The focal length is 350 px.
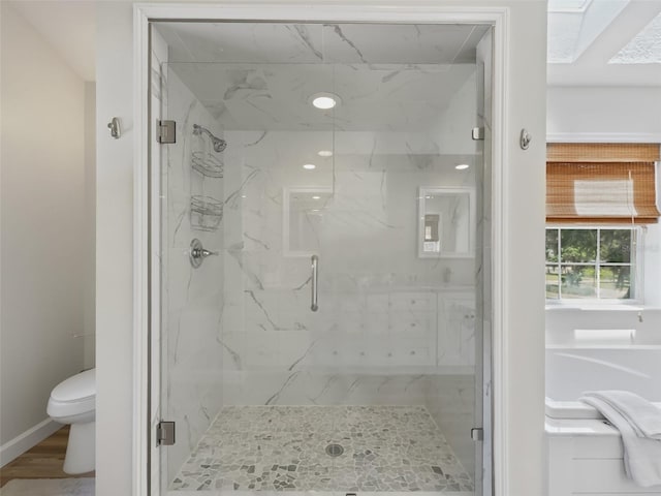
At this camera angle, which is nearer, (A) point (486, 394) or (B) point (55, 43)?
(A) point (486, 394)

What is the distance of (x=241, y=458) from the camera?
1639 mm

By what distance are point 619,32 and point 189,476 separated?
3120mm

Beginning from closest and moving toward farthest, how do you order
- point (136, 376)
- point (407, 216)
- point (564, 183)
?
point (136, 376)
point (407, 216)
point (564, 183)

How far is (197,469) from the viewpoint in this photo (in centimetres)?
161

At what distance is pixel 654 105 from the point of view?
253cm

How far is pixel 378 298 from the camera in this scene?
1.75 m

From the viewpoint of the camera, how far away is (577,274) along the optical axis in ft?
8.93

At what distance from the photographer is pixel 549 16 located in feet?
6.55

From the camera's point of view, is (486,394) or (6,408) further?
(6,408)

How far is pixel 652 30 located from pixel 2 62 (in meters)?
3.81

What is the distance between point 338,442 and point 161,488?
0.80m

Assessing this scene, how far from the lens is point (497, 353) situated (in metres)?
1.48

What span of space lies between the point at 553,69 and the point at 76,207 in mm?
3545

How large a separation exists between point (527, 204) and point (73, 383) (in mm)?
2506

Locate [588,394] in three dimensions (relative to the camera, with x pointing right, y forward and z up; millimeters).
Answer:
(1197, 1622, -679)

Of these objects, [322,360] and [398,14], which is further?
[322,360]

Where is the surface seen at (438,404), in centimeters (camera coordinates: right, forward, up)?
(54, 176, -79)

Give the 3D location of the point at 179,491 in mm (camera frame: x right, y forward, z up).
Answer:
(-671, 1550, -1079)

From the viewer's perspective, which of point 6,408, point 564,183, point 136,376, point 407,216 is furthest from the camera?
point 564,183

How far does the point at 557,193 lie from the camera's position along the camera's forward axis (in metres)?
2.62

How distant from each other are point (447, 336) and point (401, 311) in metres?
0.26

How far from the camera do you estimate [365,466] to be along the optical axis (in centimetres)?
162
